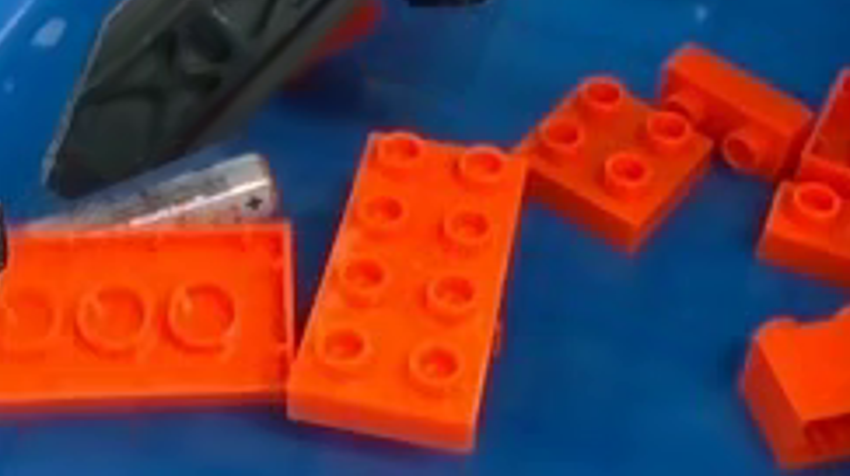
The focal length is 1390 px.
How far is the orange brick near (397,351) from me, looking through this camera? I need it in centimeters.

22.0

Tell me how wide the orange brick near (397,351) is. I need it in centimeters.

2.9

